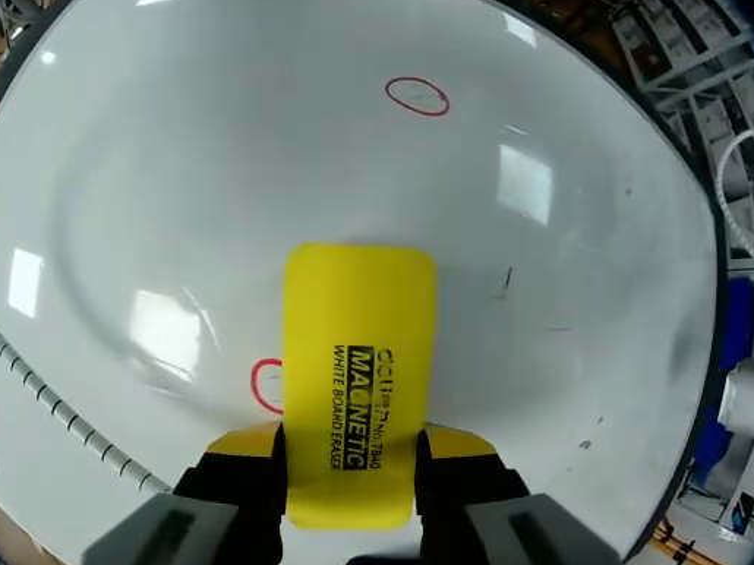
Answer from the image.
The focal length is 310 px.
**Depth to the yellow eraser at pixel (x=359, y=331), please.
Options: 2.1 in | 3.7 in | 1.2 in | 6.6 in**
3.7 in

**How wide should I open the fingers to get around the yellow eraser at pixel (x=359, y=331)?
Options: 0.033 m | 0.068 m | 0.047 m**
0.047 m

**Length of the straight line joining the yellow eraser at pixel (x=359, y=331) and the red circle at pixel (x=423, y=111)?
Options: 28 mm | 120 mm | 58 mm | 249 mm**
120 mm

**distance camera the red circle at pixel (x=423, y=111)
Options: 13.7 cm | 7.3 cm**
13.7 cm

